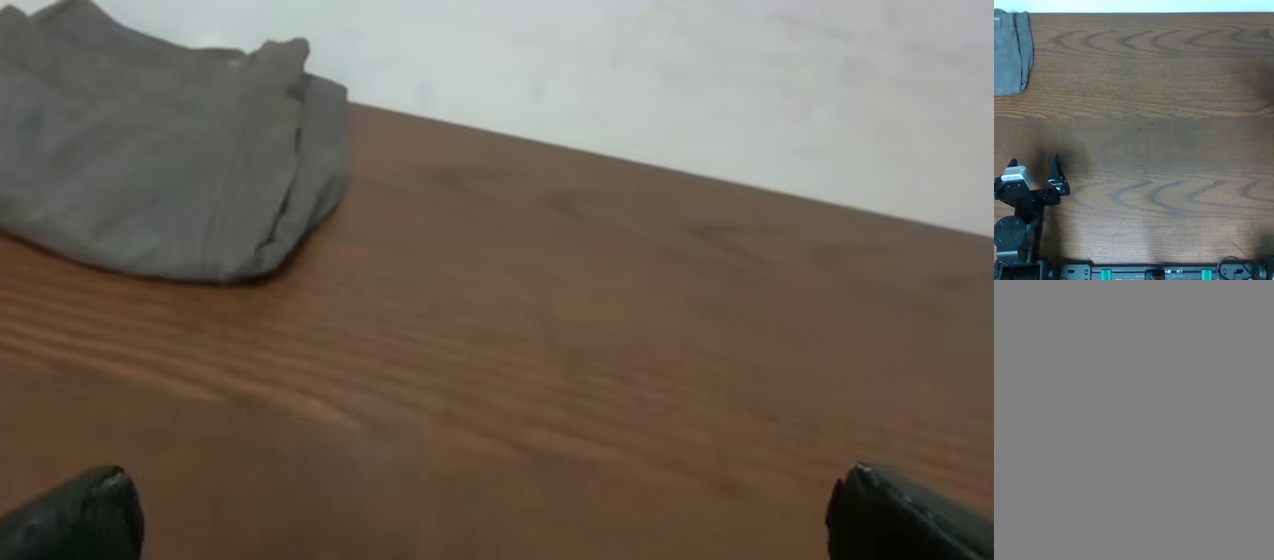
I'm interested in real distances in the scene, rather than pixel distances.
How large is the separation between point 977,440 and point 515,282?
0.876 ft

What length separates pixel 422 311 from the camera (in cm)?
39.1

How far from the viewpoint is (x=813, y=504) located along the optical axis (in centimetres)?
33.8

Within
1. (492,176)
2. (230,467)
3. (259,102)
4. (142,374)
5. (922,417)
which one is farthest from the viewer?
(492,176)

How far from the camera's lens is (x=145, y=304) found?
351 millimetres

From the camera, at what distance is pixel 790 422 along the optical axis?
0.381 metres

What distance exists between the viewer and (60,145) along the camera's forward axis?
0.420 metres

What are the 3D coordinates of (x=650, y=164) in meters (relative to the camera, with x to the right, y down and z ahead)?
(0.127, -0.095, 0.603)

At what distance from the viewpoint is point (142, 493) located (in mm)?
272

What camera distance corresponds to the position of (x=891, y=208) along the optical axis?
0.615 metres

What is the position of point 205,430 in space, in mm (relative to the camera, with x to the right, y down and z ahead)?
(-120, 62, 300)

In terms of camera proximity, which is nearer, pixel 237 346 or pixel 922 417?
pixel 237 346

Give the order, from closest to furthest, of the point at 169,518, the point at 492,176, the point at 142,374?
the point at 169,518 < the point at 142,374 < the point at 492,176

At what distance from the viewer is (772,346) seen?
43.2cm

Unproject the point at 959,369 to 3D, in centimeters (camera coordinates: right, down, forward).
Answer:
(28.6, 5.5, 45.5)

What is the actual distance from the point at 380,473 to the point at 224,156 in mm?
236

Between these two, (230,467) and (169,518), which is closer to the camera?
(169,518)

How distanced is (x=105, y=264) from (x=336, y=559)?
7.77 inches

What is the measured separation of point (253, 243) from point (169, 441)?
12.2cm

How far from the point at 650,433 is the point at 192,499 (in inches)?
8.02

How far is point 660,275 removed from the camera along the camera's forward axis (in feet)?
1.535

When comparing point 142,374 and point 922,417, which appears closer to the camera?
point 142,374

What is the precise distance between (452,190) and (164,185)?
184 mm
